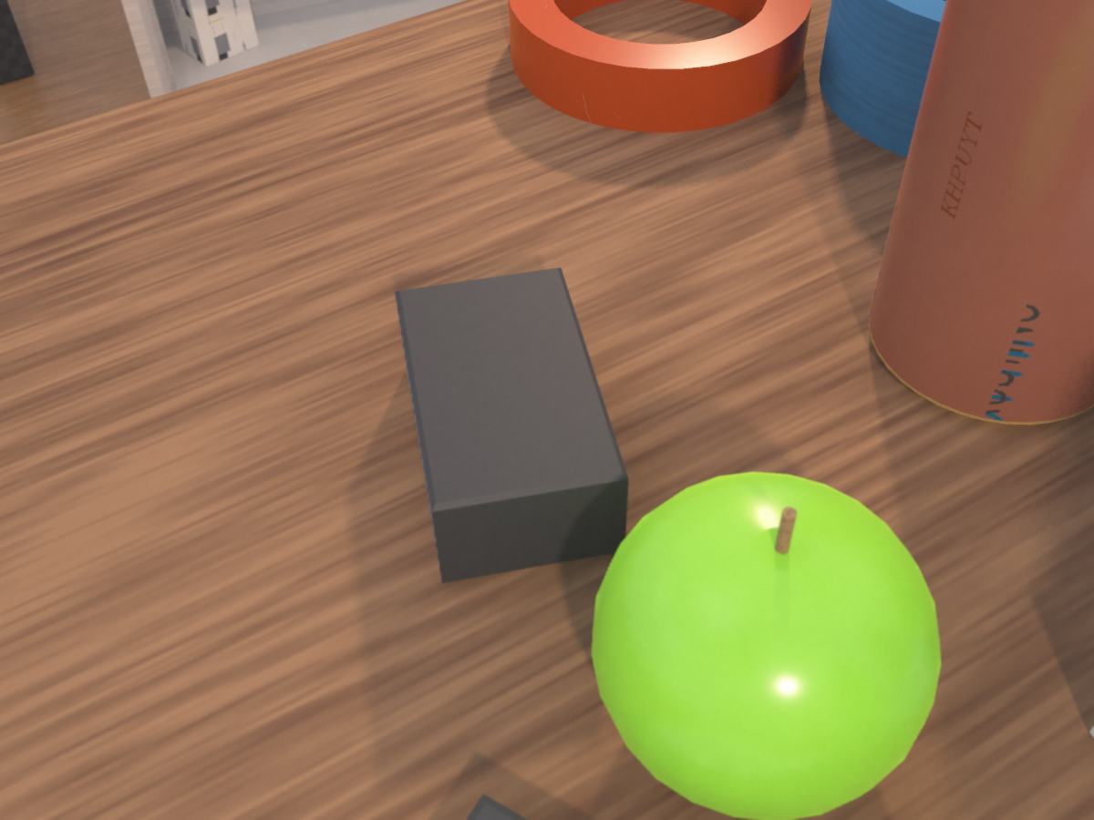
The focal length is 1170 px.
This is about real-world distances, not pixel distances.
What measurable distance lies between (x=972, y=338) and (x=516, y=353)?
110mm

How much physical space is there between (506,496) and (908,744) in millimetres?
95

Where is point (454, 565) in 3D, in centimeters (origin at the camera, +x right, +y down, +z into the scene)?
(-2.1, 3.5, 26.7)

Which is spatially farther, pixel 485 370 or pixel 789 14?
pixel 789 14

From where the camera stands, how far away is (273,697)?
25.3 centimetres

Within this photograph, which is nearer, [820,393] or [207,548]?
[207,548]

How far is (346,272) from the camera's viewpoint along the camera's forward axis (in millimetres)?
348

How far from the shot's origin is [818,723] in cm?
19.4

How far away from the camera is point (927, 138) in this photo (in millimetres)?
269

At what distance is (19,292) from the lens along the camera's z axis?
345 millimetres

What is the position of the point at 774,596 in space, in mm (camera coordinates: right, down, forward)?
(38, 32, 198)

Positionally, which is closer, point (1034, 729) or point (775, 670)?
point (775, 670)

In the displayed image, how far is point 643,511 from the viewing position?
0.29m

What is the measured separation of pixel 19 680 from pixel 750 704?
162mm

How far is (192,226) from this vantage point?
365mm

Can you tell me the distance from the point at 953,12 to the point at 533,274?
0.378 feet

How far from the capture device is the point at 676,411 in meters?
0.31
